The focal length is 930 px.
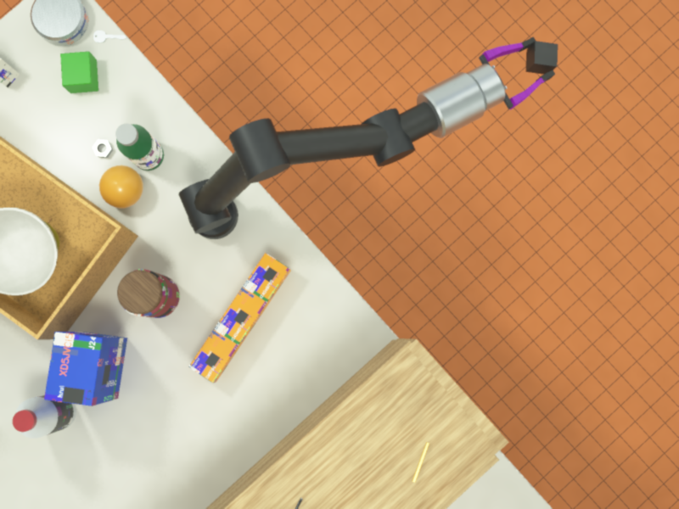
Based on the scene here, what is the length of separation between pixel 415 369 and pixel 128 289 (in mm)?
445

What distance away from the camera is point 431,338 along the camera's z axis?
2248 millimetres

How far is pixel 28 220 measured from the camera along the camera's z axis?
1.362 m

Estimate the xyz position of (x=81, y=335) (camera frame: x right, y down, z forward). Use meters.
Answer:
(-0.360, 0.113, 1.292)

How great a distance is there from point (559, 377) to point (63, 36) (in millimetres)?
1401

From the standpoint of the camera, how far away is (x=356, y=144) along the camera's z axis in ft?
4.035

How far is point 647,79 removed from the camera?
230.7 cm

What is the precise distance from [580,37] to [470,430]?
58.84 inches

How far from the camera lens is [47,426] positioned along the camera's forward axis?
1.316 m

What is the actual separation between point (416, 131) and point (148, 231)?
46.6 centimetres

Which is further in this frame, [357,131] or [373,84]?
[373,84]

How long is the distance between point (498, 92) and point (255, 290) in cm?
46.5

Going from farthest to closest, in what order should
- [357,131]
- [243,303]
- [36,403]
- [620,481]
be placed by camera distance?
[620,481] > [243,303] > [36,403] > [357,131]

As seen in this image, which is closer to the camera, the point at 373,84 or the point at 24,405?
the point at 24,405

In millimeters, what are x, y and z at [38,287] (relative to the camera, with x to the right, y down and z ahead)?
(-436, 47, 1342)

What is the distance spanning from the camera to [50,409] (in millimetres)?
1324

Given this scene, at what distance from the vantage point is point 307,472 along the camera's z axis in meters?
1.097

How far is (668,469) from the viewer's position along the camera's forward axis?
222.3cm

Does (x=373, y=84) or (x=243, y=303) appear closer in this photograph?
(x=243, y=303)

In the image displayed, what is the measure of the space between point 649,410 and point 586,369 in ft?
0.586

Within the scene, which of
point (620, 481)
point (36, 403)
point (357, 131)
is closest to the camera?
point (357, 131)

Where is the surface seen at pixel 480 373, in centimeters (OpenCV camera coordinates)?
(34.2, 28.8, 224.1)

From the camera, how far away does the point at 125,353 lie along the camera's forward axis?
1.444 meters
